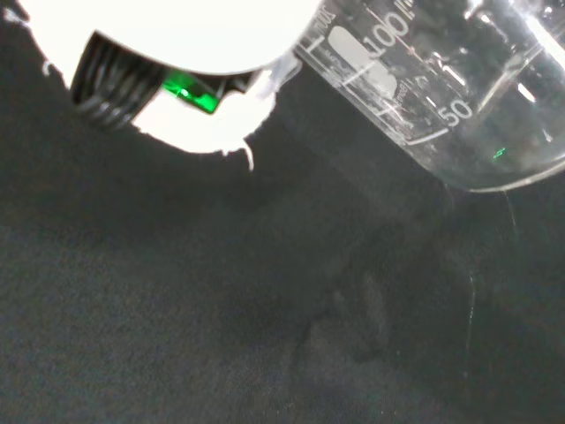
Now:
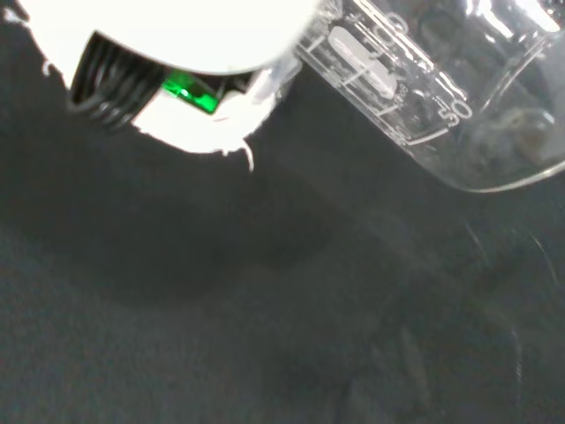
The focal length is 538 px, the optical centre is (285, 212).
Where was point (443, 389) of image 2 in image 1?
[399, 331]
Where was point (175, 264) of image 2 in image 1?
[128, 202]
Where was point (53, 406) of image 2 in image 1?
out of view
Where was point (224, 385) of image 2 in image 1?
[182, 329]
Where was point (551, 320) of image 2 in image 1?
[506, 266]
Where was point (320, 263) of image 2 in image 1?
[287, 205]
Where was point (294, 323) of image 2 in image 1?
[257, 267]
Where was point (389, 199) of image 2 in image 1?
[363, 139]
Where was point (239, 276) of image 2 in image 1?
[200, 217]
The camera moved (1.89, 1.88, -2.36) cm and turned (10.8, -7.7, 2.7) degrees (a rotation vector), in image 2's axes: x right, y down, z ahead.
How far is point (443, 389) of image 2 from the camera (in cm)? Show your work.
In image 1: (399, 331)
Lens distortion: small
Corrected for the turn = (399, 331) rotated by (-10.8, 7.7, -2.7) degrees = (496, 443)
Parallax in y = 443 - 389 = 54 px
Pixels from centre = 443 - 212 = 231 px
Depth = (focal length · move down - pixels from centre · move ahead) / parallax = (538 · 1.88 - 231 · (-2.36)) / 54 = (1011.44 - (-545.16)) / 54 = 1556.6 / 54 = 28.8 cm
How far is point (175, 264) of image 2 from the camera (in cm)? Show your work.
In image 1: (128, 202)
Lens distortion: small
Corrected for the turn = (128, 202) rotated by (-10.8, 7.7, -2.7) degrees = (204, 309)
Parallax in y = 309 - 264 = 45 px
Pixels from centre = 309 - 212 = 97 px
Depth = (focal length · move down - pixels from centre · move ahead) / parallax = (538 · 1.88 - 97 · (-2.36)) / 45 = (1011.44 - (-228.92)) / 45 = 1240.36 / 45 = 27.6 cm
